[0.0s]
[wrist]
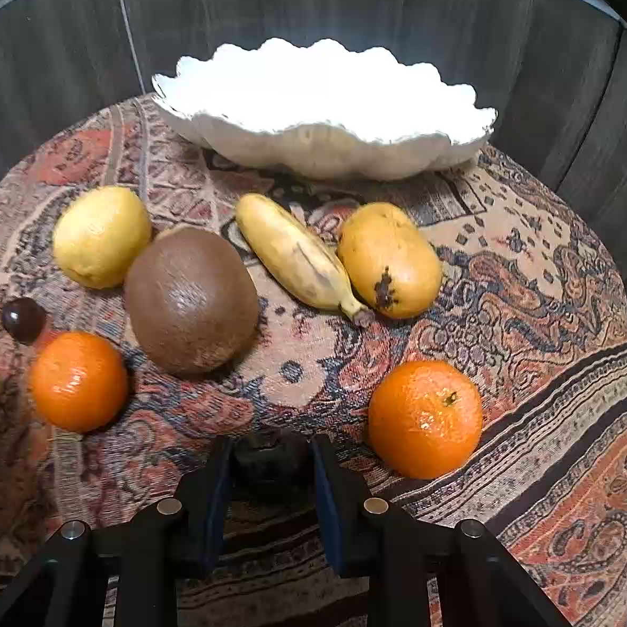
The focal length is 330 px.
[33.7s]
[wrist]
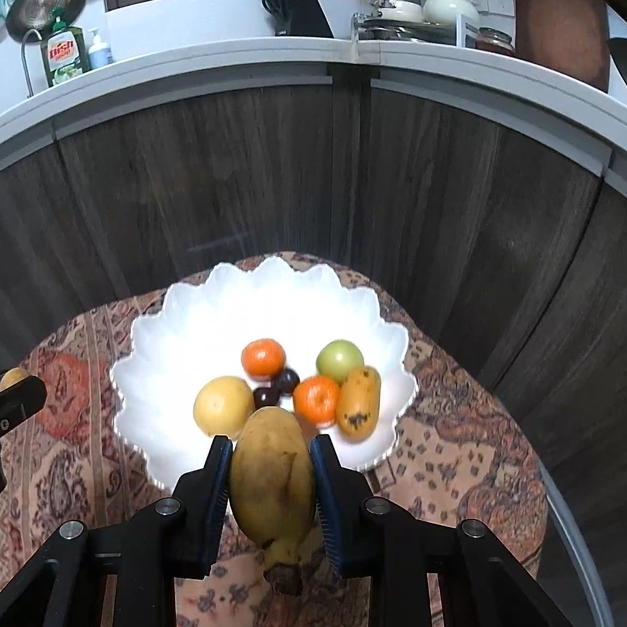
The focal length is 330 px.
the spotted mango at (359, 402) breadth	4 centimetres
